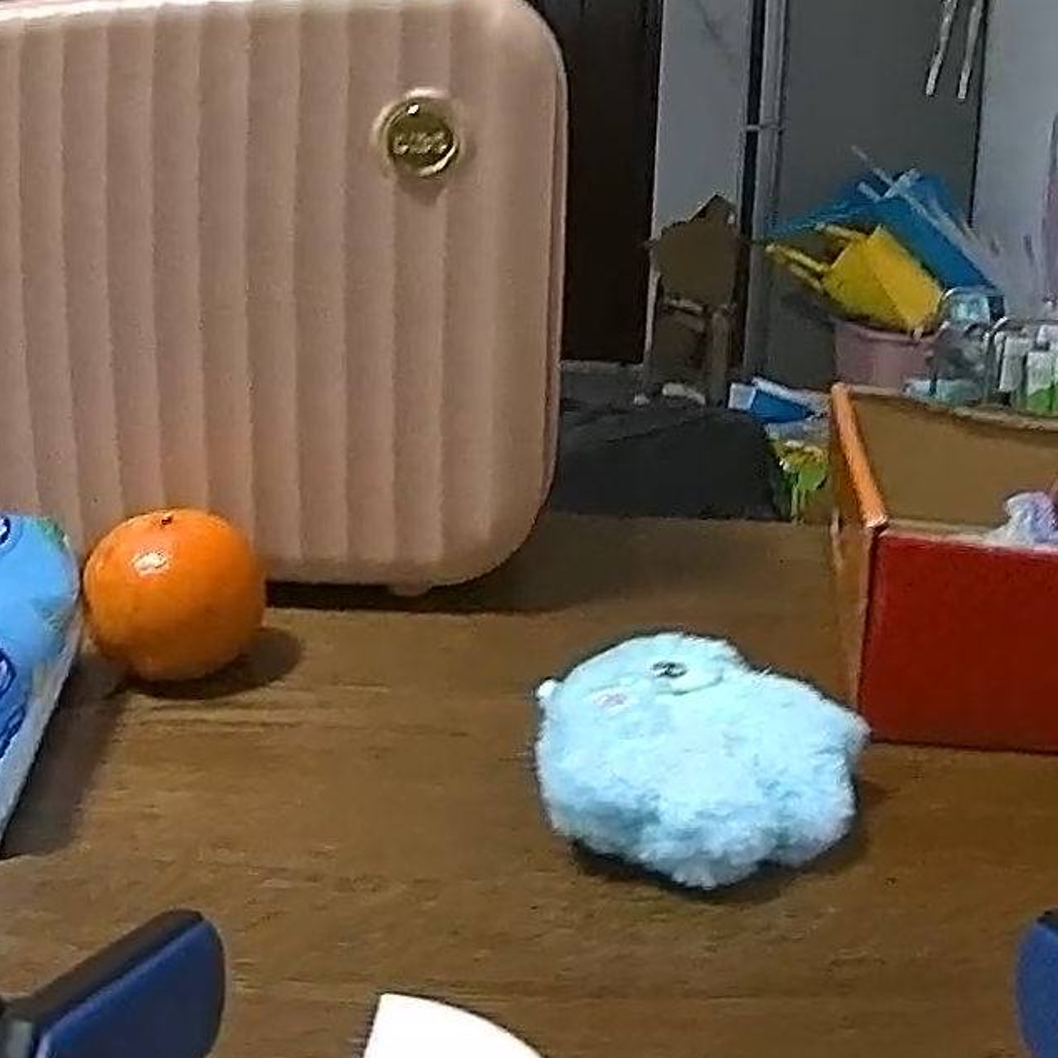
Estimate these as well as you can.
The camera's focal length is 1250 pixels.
### If this image were projected onto a thin translucent screen, which side of the orange at 175,592 would the blue plush toy seem to be on, right or left, to someone standing beside the projector?
(A) left (B) right
(B) right

### After a vertical flip of this frame, where would the orange at 175,592 appear: right or left?
(A) left (B) right
(A) left

### If the screen darkens row by row starting at the top, which of the orange at 175,592 or the blue plush toy goes dark first?
(A) the blue plush toy (B) the orange
(B) the orange

### If this photo were mirrored left to right, would the part of the pink ribbed case at 182,287 end up on the right half?
(A) yes (B) no
(A) yes

